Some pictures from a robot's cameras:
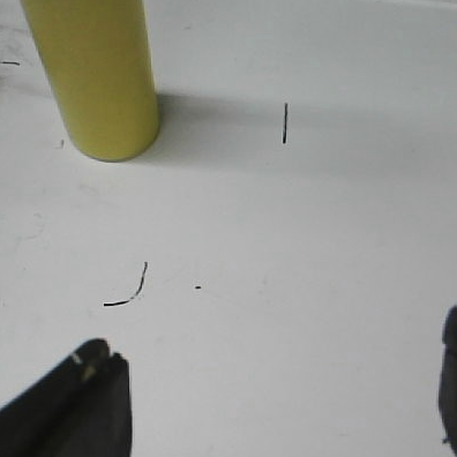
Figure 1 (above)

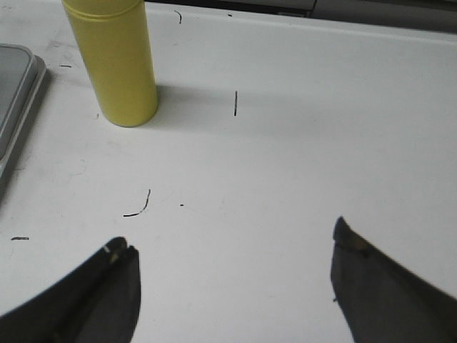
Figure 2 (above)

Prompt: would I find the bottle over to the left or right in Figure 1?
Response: left

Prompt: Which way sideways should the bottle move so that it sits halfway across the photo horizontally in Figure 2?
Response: right

